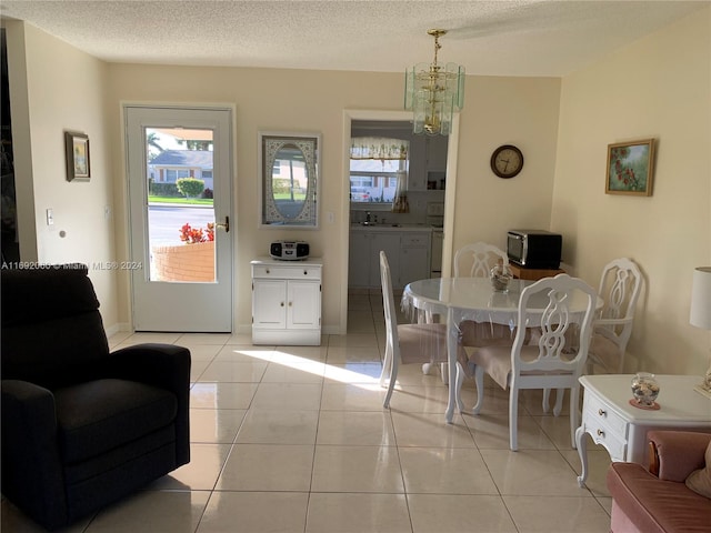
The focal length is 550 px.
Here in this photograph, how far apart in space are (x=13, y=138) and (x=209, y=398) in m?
2.10

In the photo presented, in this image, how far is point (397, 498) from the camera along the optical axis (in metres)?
2.55

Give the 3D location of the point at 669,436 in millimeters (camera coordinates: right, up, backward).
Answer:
(1154, -627, -2039)

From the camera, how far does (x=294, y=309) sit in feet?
15.7

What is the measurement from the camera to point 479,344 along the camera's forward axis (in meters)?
3.83

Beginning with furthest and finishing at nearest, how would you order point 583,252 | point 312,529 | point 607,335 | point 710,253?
1. point 583,252
2. point 607,335
3. point 710,253
4. point 312,529

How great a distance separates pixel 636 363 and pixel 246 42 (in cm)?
340

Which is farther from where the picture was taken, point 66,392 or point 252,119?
point 252,119

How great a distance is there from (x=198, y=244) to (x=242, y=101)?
1.32 meters

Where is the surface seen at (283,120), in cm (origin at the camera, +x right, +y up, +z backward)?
(-63, 128, -484)

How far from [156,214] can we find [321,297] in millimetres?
1642

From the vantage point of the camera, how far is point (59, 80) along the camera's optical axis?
393cm

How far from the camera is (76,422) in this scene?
7.14 ft

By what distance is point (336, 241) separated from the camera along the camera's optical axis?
5.04 meters

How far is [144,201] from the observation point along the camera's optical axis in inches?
193

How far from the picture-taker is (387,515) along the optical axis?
2420 mm

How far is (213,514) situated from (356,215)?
5248mm

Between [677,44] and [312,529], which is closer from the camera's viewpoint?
[312,529]

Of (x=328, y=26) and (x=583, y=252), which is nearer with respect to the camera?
(x=328, y=26)

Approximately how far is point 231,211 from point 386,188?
2.90 meters

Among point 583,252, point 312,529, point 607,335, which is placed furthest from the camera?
point 583,252

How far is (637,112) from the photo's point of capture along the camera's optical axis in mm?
3613

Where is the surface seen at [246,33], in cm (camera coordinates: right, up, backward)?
(-71, 152, -361)
